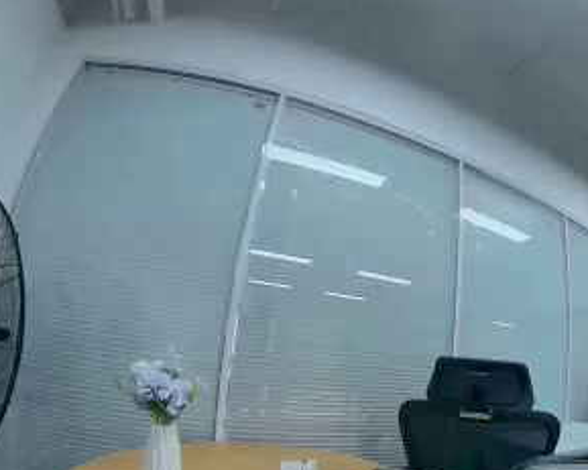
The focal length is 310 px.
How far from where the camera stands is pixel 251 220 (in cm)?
140.8

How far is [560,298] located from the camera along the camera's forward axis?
1.694 metres

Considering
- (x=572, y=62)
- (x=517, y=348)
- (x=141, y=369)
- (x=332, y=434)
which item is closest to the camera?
(x=141, y=369)

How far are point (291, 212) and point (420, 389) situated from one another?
41.90 inches

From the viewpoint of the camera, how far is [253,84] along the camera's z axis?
1.633 meters

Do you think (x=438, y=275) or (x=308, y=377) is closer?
(x=308, y=377)

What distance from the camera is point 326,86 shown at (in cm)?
177.2

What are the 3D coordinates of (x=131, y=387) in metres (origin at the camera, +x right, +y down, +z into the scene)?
(-0.310, 0.255, 0.509)

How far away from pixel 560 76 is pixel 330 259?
97.85 inches

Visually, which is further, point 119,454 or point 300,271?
point 300,271

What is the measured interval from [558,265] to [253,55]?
98.29 inches

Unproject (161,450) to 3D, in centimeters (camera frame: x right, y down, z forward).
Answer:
(-26.5, 36.8, 47.2)

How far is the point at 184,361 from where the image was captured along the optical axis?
3.816 feet

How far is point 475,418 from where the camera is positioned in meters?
0.668

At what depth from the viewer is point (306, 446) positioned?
1111 mm

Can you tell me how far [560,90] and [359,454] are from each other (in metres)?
3.149

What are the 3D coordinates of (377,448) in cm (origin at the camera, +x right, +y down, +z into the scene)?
(34.5, 97.4, 114.3)

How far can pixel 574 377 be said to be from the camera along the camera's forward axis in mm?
1500

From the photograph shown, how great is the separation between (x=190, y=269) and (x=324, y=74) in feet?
4.323

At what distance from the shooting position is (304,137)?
161.3 centimetres

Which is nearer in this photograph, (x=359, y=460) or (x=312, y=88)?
(x=359, y=460)

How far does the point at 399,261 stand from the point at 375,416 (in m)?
0.780

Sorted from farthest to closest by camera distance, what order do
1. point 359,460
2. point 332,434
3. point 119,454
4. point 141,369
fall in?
1. point 332,434
2. point 359,460
3. point 119,454
4. point 141,369
